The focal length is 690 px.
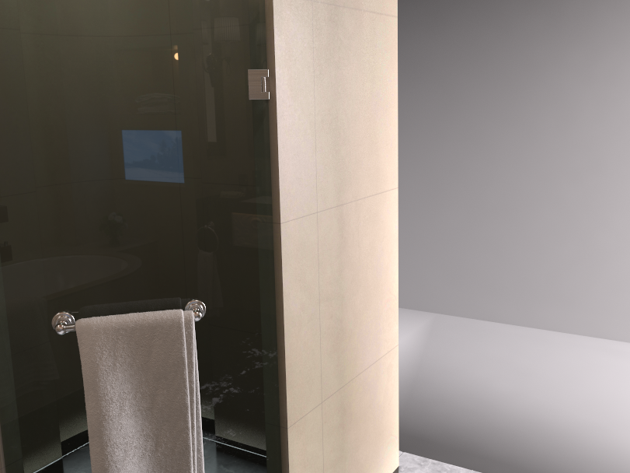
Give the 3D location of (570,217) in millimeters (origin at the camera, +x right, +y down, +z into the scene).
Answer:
(1572, -117, 4223)

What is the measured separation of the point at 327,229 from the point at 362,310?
0.41 m

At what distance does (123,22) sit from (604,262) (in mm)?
3773

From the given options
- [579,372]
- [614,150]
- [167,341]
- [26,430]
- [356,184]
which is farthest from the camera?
[26,430]

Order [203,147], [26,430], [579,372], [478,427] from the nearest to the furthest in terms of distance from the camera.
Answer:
[478,427] < [579,372] < [26,430] < [203,147]

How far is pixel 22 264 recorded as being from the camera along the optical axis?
4.47m

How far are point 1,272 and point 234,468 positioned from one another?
205 cm

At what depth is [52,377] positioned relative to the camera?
4477 mm

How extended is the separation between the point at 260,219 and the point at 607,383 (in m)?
2.47

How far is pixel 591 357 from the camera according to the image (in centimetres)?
398

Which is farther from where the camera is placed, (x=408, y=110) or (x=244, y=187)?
(x=244, y=187)

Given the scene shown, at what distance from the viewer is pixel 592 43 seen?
3.97 m

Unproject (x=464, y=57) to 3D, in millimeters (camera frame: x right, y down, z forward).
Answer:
(955, -1147, 4377)

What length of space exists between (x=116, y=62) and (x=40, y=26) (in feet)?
1.86

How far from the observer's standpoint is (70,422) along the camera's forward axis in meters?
4.57

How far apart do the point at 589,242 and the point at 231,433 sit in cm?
278

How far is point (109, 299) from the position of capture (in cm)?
489

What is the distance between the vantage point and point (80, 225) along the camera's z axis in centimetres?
484

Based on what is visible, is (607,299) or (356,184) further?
(607,299)

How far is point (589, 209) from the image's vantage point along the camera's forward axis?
416 cm

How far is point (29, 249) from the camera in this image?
4.52m

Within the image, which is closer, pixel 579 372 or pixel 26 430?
pixel 579 372

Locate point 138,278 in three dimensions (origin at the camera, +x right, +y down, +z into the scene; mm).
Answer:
(-1280, 306, 5021)
